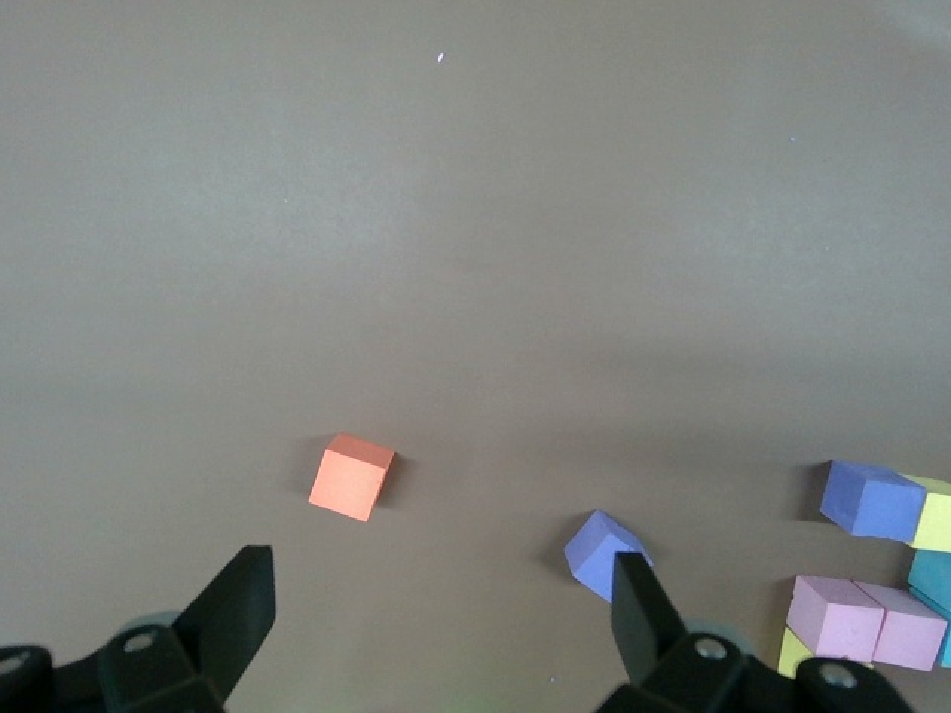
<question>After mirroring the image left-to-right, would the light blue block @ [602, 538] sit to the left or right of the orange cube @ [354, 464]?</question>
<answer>Left.</answer>
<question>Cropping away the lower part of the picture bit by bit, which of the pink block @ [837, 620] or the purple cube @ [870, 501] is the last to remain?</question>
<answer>The purple cube.</answer>
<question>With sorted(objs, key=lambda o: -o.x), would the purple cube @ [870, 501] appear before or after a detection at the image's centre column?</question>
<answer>Before.</answer>
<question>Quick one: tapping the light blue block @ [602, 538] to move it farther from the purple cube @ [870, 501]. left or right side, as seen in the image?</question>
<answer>Right.</answer>
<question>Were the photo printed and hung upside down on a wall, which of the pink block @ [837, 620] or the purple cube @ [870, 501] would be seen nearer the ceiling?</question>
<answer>The pink block.</answer>
